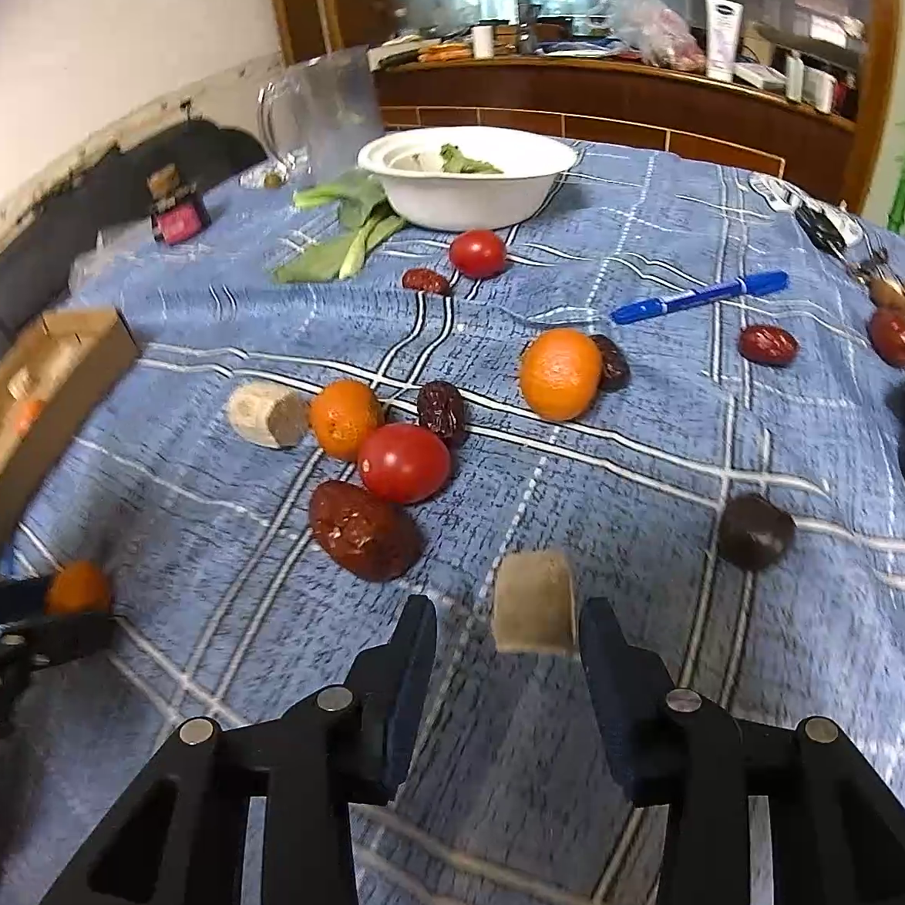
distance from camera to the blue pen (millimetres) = 240
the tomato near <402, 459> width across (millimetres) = 32
